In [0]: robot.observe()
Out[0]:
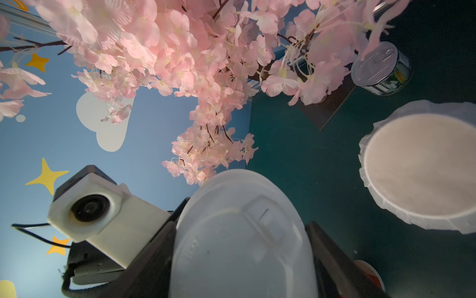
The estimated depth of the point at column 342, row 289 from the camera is 0.064m.
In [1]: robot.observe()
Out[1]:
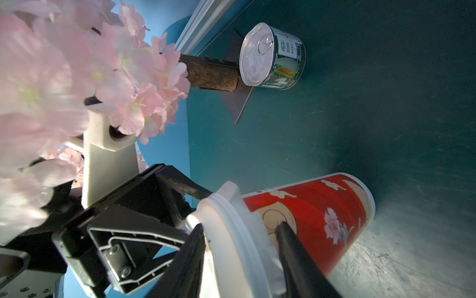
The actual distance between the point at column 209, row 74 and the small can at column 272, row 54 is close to 0.166m.
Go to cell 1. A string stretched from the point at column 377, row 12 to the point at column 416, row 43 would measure 0.049m.
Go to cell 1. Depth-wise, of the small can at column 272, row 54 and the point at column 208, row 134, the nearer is the small can at column 272, row 54.
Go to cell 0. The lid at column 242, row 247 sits 0.082m from the camera.
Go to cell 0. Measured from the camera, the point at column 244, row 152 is 0.369m away.
